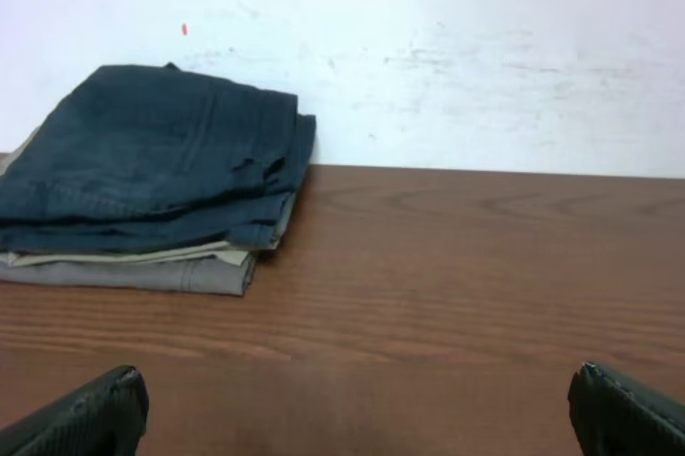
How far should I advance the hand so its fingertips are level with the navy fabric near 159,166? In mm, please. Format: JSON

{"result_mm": 318}

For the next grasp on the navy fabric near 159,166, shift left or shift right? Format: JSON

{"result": "left"}

